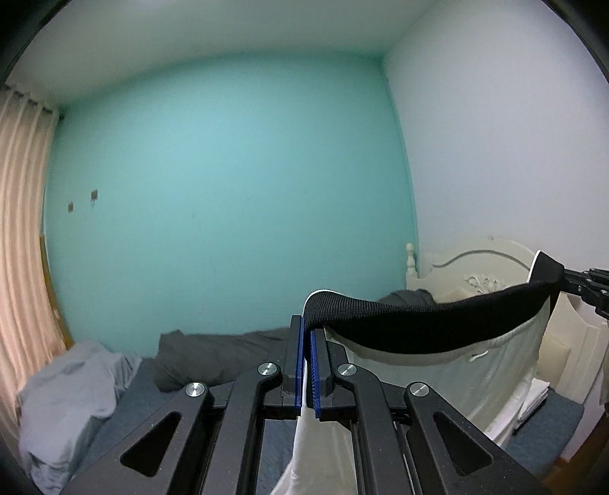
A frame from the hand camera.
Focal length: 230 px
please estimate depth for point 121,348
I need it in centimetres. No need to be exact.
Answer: About 118 centimetres.
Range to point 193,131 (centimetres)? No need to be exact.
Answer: About 123 centimetres.
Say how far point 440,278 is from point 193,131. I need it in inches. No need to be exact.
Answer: About 71 inches.
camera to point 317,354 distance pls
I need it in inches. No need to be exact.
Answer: About 3 inches.
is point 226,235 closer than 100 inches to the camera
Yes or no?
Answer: Yes.
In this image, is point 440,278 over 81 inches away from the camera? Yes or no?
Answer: No.
